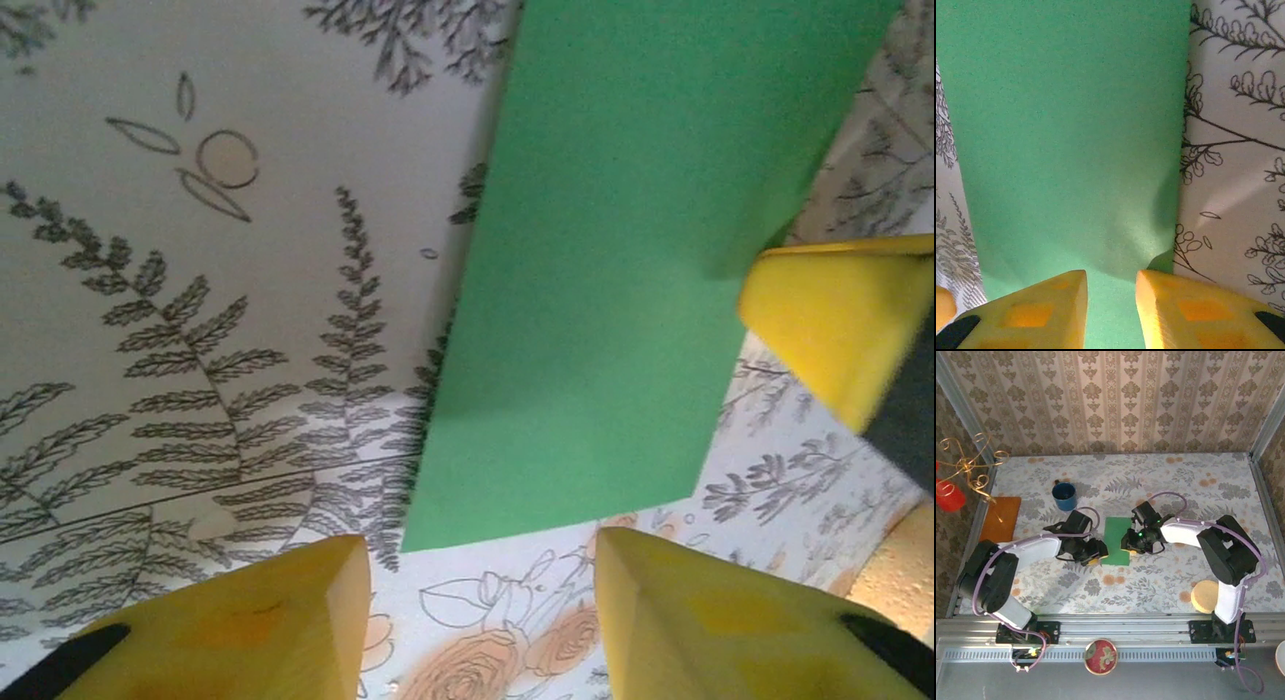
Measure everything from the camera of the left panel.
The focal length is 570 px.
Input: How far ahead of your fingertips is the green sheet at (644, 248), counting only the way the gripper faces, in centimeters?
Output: 4.8 cm
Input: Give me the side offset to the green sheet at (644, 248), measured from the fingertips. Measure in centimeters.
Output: 3.4 cm to the right
